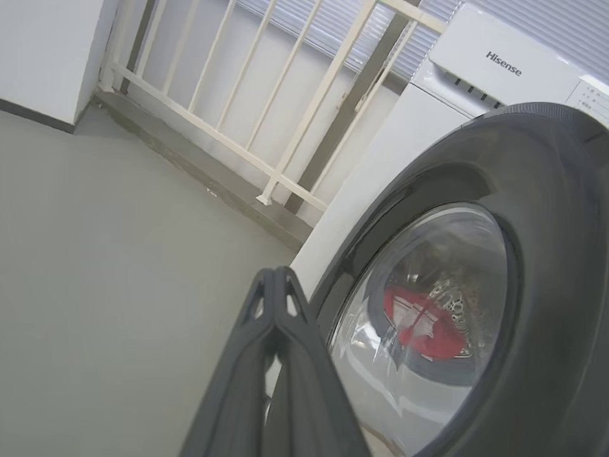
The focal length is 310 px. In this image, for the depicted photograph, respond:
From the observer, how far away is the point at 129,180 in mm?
1058

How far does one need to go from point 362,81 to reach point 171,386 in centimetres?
112.5

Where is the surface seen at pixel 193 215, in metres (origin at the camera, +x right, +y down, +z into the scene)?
(-0.411, -0.048, 1.112)

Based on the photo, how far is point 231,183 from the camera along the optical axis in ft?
4.260

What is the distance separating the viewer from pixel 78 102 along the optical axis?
1.090 meters

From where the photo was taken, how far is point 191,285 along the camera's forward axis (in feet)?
2.720

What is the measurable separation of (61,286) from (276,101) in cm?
94.6

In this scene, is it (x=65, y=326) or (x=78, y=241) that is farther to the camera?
(x=78, y=241)

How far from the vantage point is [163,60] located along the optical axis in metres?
1.260

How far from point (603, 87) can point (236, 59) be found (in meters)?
1.137

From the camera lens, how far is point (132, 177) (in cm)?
108.2

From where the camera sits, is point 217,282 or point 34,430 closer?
point 34,430

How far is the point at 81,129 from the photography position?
3.810 ft

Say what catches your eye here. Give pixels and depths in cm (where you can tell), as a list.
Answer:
- white railing [259,126]: 121.8 cm
- door [576,254]

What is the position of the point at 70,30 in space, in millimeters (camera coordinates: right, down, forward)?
(-803, -684, 952)

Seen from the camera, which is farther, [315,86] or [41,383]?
[315,86]

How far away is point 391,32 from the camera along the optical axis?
1081 millimetres

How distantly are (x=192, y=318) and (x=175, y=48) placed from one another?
1.135m
